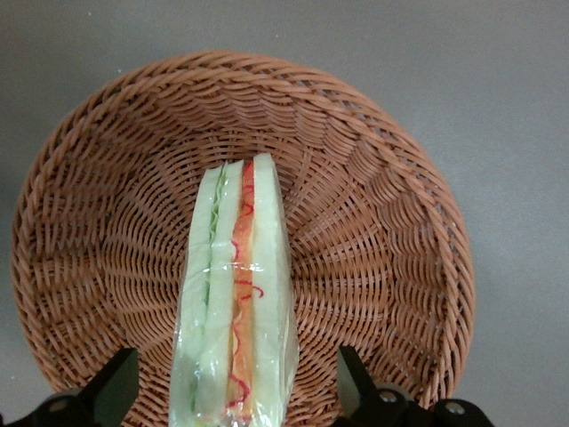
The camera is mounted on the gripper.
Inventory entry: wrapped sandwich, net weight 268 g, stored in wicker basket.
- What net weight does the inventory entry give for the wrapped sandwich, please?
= 268 g
- Is it the case that pixel (383, 392) lies farther from the camera than pixel (363, 258)? Reply YES or NO.
= NO
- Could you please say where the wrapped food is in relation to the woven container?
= The wrapped sandwich is in the woven basket.
- Depth estimate for the sandwich at (236, 294), please. (in m)
= 0.163
- So how far away from us is pixel (265, 307) in this picture (m)?
= 0.163
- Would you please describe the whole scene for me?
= A round, reddish-brown woven basket sits on a plain grey surface, seen from above. A sandwich in clear wrapping, with pale bread and orange and green filling, lies in it. Two dark gripper fingers reach in from the bottom edge of the photo.
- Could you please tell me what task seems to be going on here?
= A gripper seems to be picking up a wrapped sandwich from a basket or placing it there.
- If I'm looking through this camera, how far away is the round reddish-brown basket at (372, 204) (m)?
= 0.231
